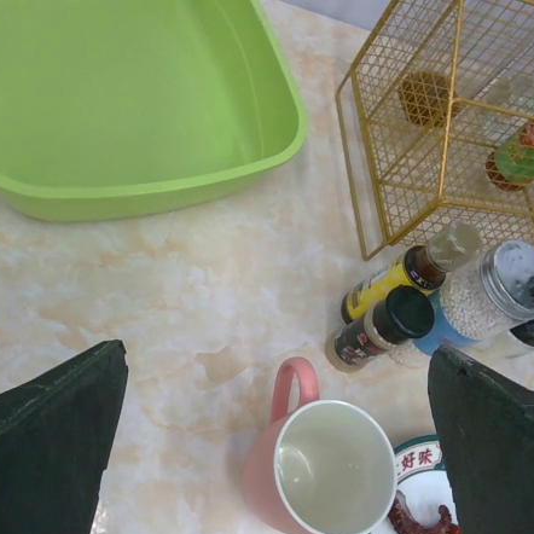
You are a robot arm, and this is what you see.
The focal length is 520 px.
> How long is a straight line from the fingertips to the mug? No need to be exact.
27 centimeters
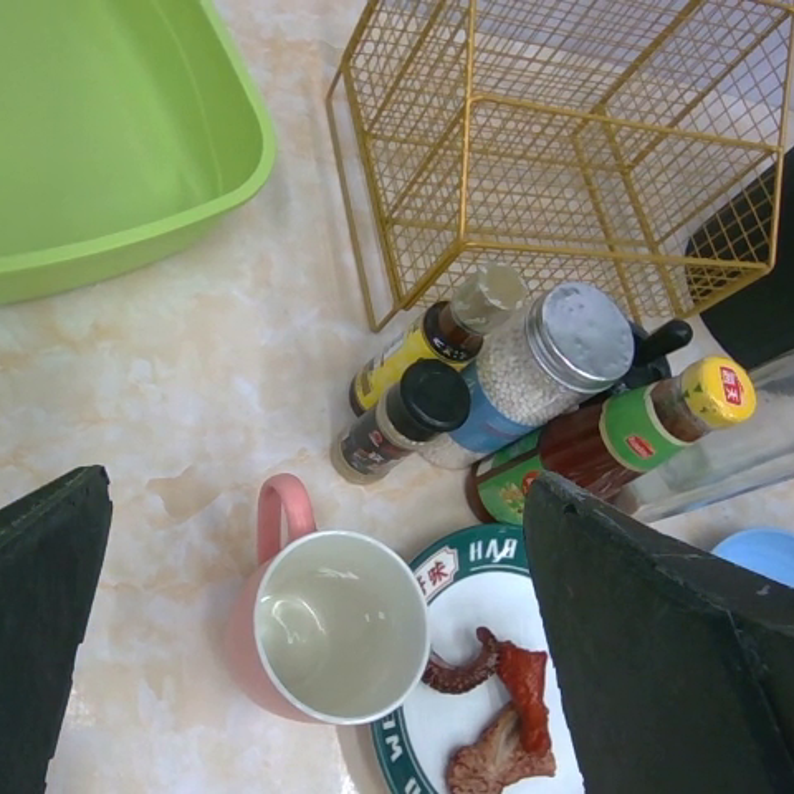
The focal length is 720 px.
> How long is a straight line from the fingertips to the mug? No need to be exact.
26 centimeters
